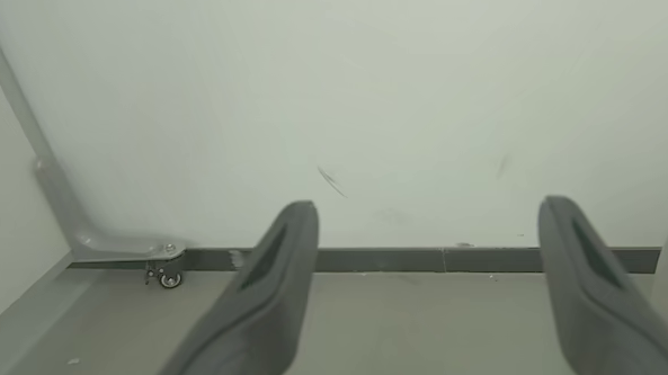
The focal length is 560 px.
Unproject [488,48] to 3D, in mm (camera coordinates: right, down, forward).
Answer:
(195, -174, 707)

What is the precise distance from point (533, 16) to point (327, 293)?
517 mm

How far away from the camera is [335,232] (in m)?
0.920

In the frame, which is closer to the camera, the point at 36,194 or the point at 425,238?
the point at 425,238

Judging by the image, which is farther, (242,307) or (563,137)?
(563,137)

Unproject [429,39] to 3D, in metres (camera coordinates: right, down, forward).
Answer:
(0.124, -0.187, 0.726)

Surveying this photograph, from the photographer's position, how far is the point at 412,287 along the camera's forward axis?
34.66 inches

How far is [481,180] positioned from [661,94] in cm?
25.6

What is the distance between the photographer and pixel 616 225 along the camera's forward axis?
0.761m

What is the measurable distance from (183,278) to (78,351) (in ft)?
0.666

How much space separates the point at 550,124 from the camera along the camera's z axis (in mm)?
724

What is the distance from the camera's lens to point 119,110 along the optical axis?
936 mm

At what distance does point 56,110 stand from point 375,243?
0.559 m

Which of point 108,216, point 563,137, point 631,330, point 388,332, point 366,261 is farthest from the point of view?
point 108,216

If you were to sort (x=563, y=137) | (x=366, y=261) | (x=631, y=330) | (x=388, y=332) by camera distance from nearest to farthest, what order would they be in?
1. (x=631, y=330)
2. (x=563, y=137)
3. (x=388, y=332)
4. (x=366, y=261)

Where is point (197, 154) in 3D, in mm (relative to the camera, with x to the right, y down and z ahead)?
(-212, -49, 931)

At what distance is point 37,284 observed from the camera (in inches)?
38.16

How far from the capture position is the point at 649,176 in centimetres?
71.4

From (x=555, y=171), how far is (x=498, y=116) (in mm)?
113

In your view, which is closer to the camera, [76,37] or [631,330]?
[631,330]

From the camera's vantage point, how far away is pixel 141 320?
3.132ft

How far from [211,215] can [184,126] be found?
16.0 cm

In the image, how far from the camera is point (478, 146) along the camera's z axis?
773mm
